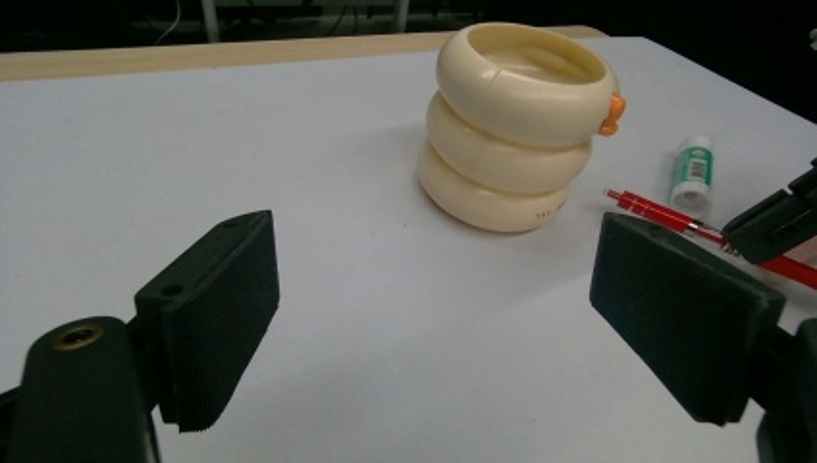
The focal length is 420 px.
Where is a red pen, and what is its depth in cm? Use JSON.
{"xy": [642, 203], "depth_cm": 27.8}
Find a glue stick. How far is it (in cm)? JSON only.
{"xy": [690, 197], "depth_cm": 29.8}
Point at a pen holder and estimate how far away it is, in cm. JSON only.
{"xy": [527, 99], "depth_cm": 20.3}
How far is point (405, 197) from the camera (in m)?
0.278
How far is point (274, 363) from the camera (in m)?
0.186
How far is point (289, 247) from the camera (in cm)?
23.4
